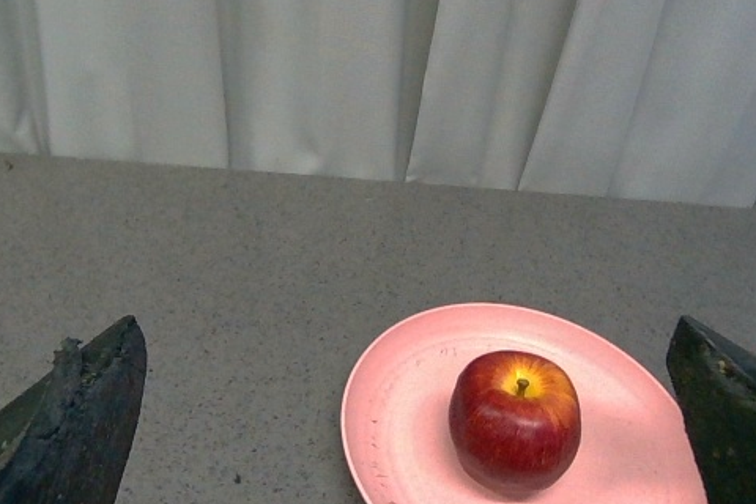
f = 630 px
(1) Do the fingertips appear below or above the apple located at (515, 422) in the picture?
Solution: The fingertips appear above the apple located at (515, 422) in the picture.
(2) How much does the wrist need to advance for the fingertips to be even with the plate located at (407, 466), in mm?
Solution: The plate located at (407, 466): 187 mm.
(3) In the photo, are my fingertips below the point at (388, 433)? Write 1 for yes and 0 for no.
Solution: 0.
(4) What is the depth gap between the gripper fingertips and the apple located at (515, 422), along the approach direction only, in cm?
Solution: Estimated 16.7 cm.
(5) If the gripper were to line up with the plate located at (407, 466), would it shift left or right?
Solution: right
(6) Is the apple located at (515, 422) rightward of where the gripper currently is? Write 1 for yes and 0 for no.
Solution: 1
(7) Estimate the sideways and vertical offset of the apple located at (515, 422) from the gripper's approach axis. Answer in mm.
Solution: It's 87 mm to the right and 205 mm down in the gripper's frame.
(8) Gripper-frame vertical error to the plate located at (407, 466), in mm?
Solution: For the arm to point straight at the plate located at (407, 466), its up/down shift in the tool frame is 265 mm down.
